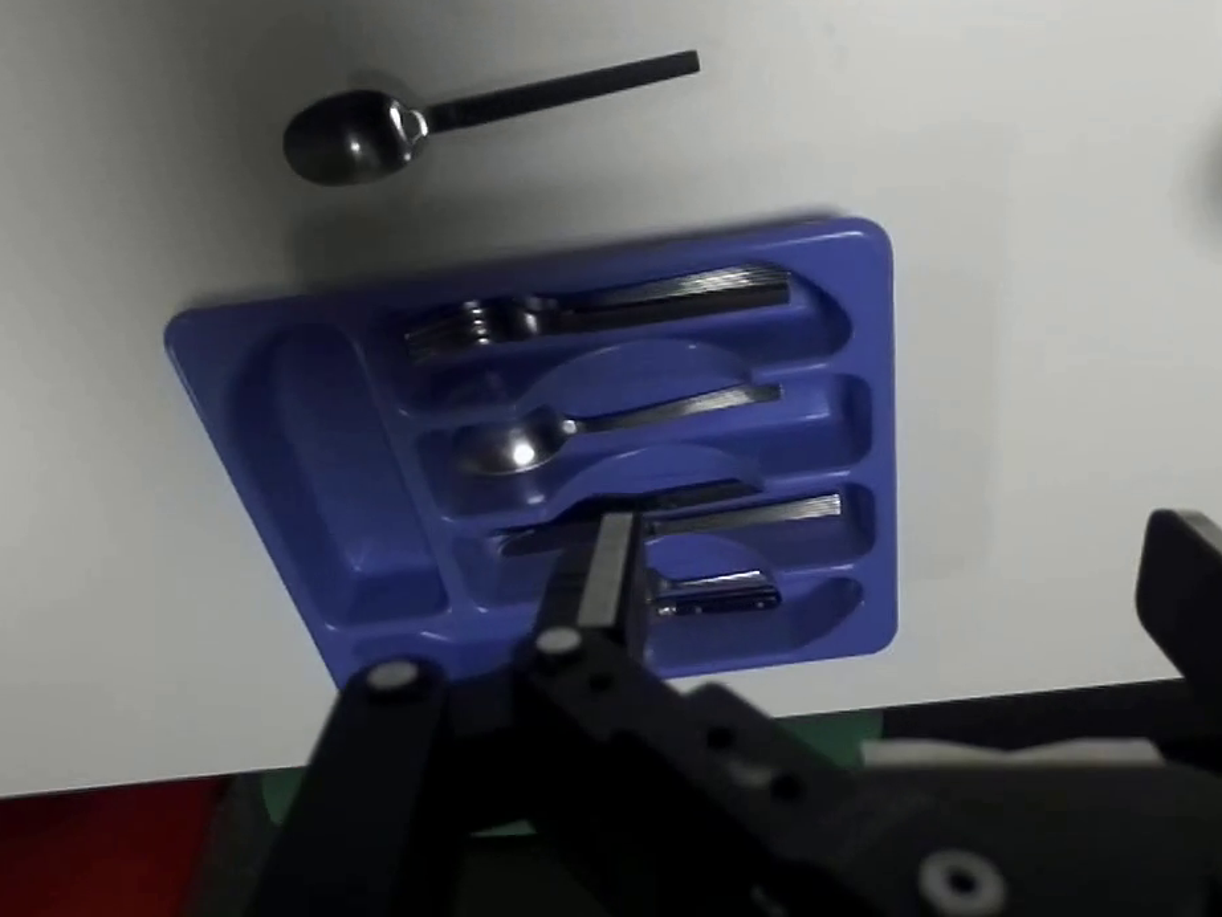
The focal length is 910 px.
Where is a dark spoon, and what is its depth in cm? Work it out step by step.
Pixel: (489, 104)
Endpoints: (285, 154), (695, 52)
Size in the image = sqrt((695 - 285)**2 + (154 - 52)**2) = 422 px
Real size ~ 19.1 cm
Distance = focal length * real size / size in the image = 910 * 19.1 / 422 = 41.2 cm
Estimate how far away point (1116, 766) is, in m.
0.091
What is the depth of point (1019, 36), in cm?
41.7
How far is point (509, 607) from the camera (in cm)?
54.2
